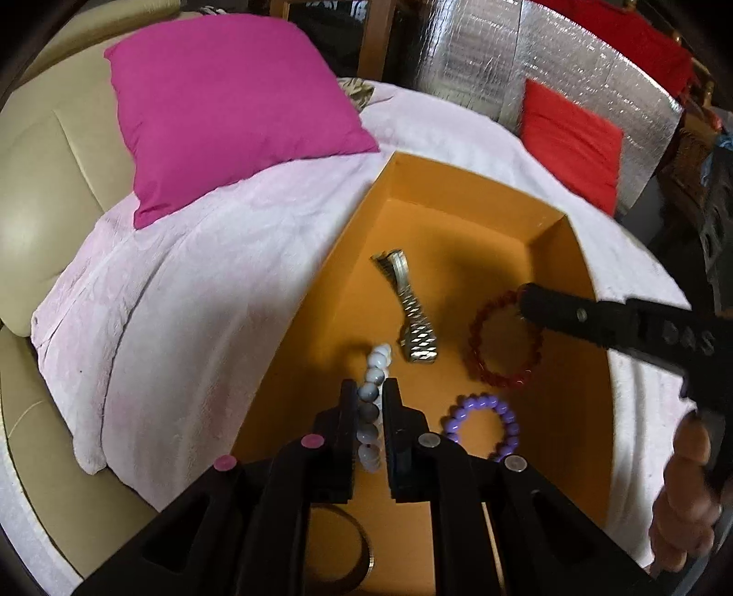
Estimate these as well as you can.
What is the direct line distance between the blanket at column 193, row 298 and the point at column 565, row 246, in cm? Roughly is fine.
35

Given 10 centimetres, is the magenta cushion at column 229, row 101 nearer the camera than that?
no

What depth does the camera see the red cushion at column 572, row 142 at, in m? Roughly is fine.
0.57

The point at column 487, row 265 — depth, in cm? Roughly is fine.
25

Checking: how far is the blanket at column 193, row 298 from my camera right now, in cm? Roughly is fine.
20

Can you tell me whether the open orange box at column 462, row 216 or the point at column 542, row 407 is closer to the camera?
point at column 542, row 407

